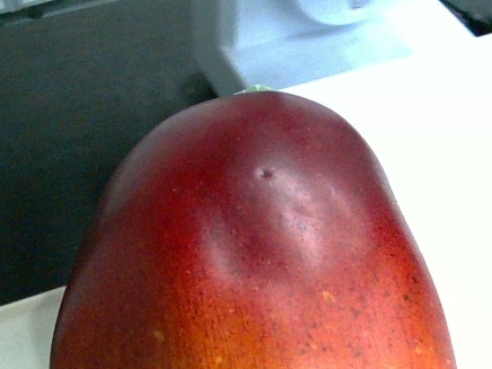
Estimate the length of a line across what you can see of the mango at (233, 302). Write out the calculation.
Real size ≈ 6.1 cm
Opposite edges: (62, 302), (439, 302)
Apparent size = 439 - 62 = 377 px
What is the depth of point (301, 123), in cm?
7.8
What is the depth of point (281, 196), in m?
0.07
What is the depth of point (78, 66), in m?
0.49
